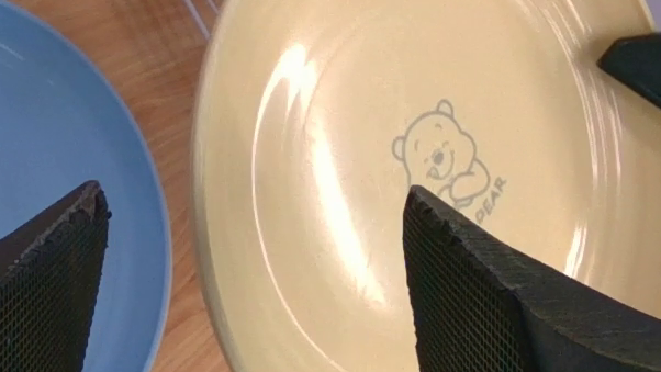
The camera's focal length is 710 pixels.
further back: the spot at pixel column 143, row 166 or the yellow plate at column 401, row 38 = The spot at pixel column 143, row 166
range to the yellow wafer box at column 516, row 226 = Not in this picture
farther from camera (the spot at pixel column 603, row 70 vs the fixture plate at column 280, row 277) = No fixture plate in this image
